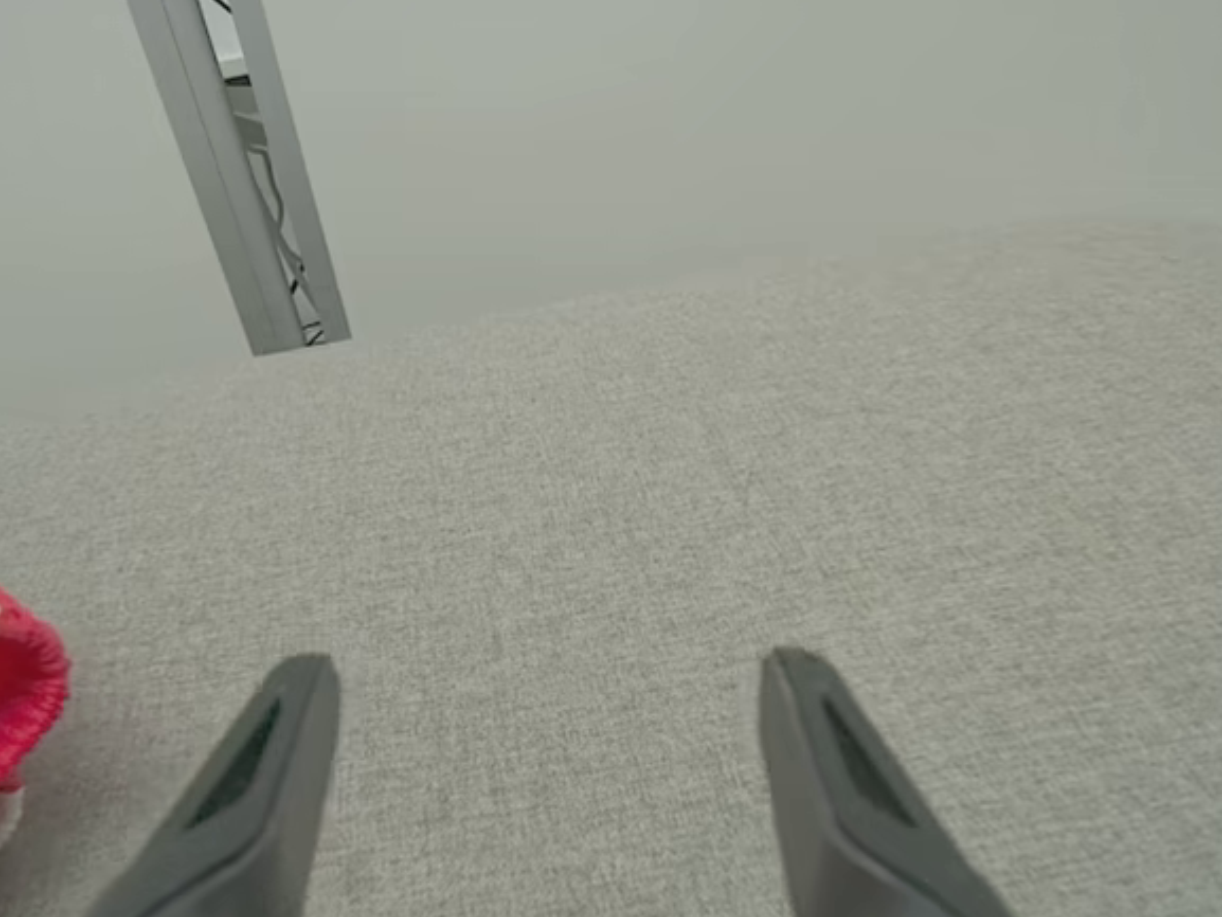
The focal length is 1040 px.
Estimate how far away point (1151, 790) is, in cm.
17.7
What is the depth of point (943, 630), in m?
0.21
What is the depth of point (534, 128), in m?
0.63
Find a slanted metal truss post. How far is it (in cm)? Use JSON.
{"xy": [198, 62], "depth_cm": 59.1}
